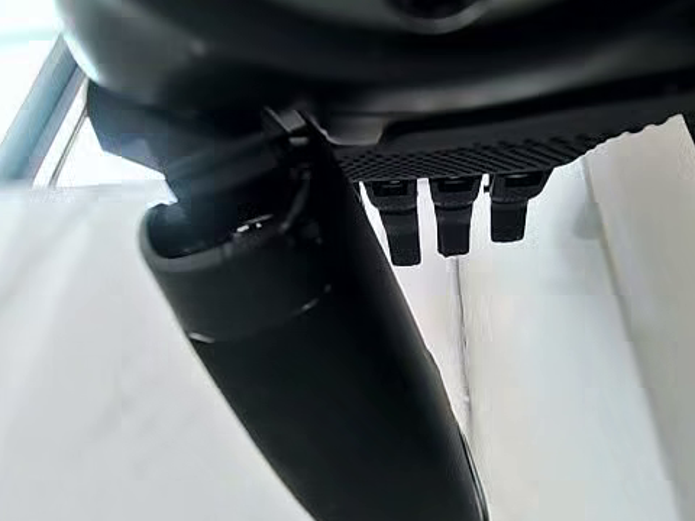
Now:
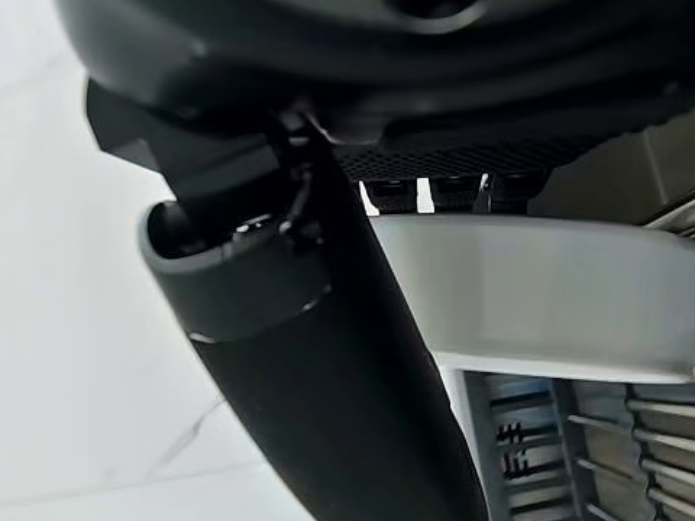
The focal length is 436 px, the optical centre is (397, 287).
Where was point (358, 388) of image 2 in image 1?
on the gripper
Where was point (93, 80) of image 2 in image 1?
on the gripper
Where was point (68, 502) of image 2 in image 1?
out of view
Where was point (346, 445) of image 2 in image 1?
on the gripper
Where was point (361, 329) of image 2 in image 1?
on the gripper
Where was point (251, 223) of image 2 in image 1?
on the gripper
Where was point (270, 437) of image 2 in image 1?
on the gripper
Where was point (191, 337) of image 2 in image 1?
on the gripper
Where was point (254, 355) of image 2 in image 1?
on the gripper
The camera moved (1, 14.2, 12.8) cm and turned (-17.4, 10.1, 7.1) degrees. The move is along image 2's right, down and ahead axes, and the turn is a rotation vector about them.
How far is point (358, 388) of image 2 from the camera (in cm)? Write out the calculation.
Same point in image 1: it moves with the camera, so can't triangulate
Depth: about 6.5 cm
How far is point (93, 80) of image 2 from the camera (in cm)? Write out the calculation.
Same point in image 1: it moves with the camera, so can't triangulate
Depth: about 5.3 cm
